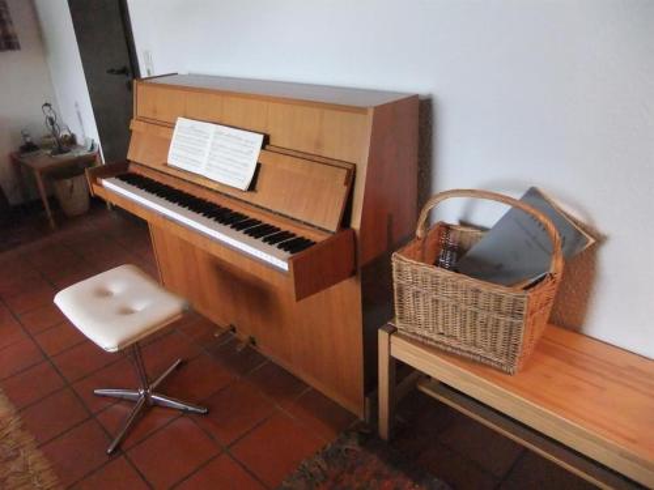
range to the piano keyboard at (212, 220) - 295.7 cm
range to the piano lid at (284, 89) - 305.5 cm
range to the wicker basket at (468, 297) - 242.0 cm
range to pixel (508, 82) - 257.6 cm
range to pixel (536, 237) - 257.8 cm
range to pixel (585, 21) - 236.0 cm
